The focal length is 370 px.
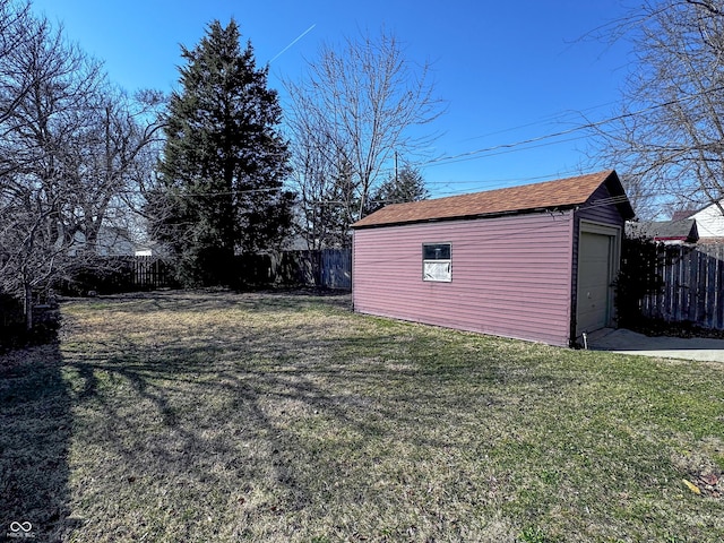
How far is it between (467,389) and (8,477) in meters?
3.94

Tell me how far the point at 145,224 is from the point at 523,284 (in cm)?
1445

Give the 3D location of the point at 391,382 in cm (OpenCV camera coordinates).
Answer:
(36, 132, 438)

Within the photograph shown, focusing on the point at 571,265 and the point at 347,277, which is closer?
the point at 571,265

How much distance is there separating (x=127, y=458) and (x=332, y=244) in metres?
19.5

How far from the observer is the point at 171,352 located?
5.80m

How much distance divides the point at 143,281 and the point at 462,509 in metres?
17.5

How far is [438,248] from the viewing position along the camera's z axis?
7902mm

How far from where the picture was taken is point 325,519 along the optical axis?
2129 mm

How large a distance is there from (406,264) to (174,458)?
6.44 metres

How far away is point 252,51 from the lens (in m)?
17.0

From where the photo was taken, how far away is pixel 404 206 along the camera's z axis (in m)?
9.81

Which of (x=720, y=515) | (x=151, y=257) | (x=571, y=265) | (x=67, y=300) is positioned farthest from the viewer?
(x=151, y=257)

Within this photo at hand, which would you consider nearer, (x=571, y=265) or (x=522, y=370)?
(x=522, y=370)

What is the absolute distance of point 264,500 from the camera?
2.29 m

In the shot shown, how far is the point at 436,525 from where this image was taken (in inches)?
81.5

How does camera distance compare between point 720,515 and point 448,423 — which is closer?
point 720,515

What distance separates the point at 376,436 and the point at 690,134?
303 inches

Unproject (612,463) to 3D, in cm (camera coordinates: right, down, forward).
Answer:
(180, 138, 265)

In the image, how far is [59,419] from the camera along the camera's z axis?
11.2ft

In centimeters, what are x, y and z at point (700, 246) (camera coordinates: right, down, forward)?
(662, -50, 721)

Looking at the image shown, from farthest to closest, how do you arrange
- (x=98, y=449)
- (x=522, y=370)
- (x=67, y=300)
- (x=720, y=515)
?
(x=67, y=300) → (x=522, y=370) → (x=98, y=449) → (x=720, y=515)

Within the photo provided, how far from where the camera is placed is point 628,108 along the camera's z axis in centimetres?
665
